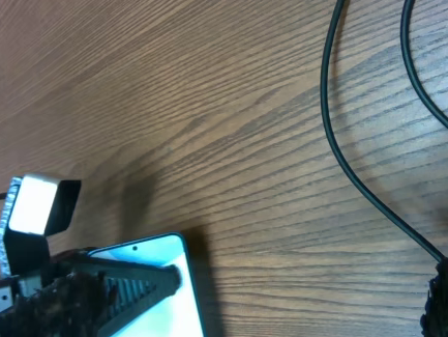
### State the lateral offset of the phone @ (165, 332) with respect to the gripper tips.
About 88 mm to the left, I think.

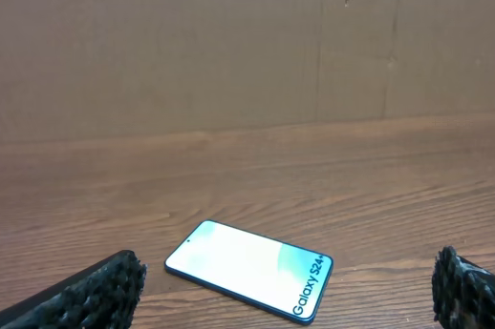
### State the lateral offset of the phone @ (267, 272) with respect to the gripper tips.
About 24 mm to the left, I think.

